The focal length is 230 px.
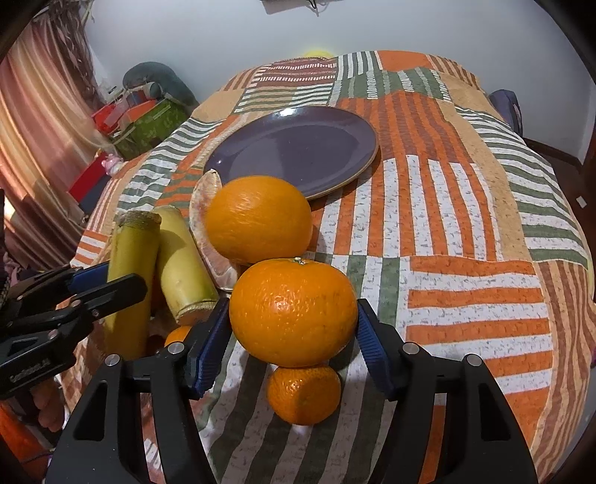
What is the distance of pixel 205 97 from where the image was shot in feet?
4.179

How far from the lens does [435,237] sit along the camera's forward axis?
0.469 feet

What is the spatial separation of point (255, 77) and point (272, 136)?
0.321 meters

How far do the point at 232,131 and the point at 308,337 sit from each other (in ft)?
1.186

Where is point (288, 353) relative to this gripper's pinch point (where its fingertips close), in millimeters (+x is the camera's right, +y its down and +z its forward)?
(-2, 6, -44)

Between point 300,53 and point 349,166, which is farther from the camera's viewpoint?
point 300,53

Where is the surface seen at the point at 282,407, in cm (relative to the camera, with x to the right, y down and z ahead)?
(-0.4, 7.4, 8.8)

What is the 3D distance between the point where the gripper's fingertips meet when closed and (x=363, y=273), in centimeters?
5.2

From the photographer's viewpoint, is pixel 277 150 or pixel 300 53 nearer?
pixel 277 150

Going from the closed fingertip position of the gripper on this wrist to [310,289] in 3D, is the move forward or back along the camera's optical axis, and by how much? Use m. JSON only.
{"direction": "back", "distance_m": 0.038}

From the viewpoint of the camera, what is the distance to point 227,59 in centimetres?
101.5

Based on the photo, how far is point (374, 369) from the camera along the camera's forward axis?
2.87 inches

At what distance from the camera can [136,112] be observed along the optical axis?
40.28 inches

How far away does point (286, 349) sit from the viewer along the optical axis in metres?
0.085

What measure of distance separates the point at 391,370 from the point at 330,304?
3.6 cm

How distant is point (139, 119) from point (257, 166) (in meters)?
1.404

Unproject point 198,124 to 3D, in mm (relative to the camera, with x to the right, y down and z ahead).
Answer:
(-189, -249, 397)

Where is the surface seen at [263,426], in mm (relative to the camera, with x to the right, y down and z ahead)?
(-16, 101, 100)

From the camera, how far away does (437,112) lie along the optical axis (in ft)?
0.791

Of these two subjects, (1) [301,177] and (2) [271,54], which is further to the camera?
(2) [271,54]

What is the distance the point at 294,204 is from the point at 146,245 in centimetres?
9.8

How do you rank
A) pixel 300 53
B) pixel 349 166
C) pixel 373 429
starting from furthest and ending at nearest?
pixel 300 53
pixel 349 166
pixel 373 429

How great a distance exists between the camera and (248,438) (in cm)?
9.5

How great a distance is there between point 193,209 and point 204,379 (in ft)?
0.511

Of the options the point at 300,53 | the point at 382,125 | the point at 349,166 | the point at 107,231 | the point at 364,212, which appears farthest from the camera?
the point at 300,53

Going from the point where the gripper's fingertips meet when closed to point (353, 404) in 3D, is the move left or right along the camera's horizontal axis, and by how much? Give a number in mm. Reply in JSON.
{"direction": "right", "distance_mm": 33}

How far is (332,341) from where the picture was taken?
0.286 feet
